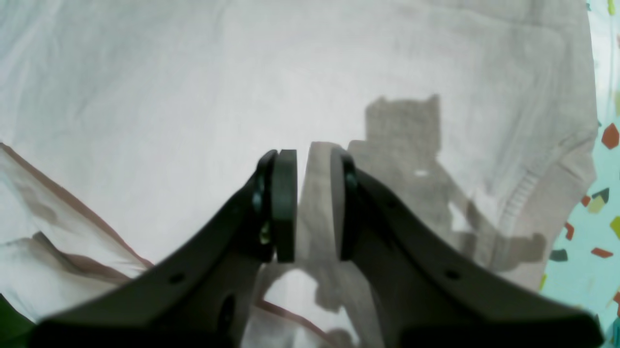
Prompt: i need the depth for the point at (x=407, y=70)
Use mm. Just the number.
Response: 170

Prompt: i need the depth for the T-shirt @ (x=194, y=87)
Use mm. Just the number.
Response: 184

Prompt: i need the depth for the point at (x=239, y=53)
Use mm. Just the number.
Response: 181

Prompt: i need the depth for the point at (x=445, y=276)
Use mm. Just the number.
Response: 55

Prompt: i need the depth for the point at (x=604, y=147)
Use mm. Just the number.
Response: 153

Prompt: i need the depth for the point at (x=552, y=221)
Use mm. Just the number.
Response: 152

